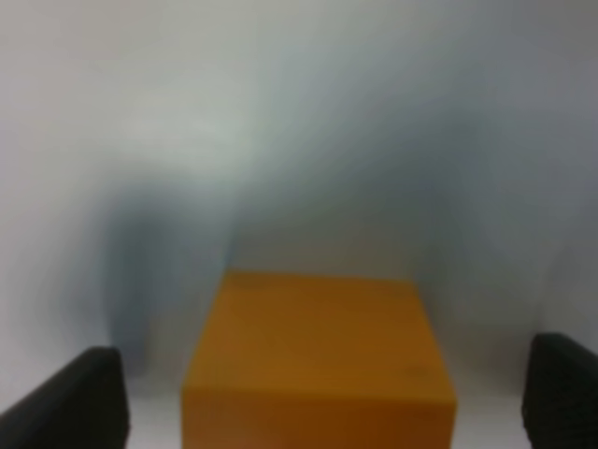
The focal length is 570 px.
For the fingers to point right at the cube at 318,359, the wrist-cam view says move up.
